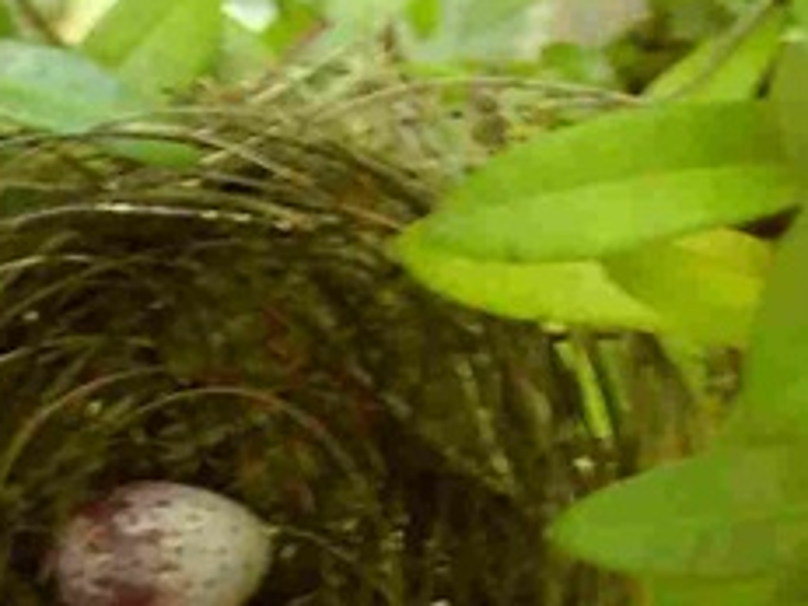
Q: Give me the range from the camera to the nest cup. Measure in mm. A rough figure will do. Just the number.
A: 310
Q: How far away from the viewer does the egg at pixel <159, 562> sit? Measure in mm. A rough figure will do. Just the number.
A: 301
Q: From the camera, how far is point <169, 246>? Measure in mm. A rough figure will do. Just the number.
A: 285
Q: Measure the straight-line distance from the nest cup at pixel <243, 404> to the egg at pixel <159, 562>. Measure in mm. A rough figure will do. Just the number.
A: 19
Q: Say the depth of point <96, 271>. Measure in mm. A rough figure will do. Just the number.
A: 287
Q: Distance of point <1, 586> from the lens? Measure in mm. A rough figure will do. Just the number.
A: 312
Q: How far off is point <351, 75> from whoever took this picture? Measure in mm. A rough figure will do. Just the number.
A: 267
